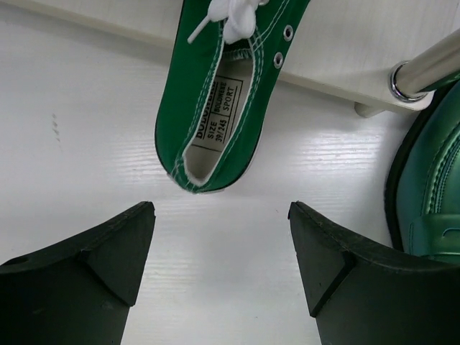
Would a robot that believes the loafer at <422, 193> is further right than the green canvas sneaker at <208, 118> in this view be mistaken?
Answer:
no
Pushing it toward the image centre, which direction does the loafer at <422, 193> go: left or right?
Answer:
left
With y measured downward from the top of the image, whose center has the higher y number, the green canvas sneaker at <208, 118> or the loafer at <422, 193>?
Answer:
the loafer
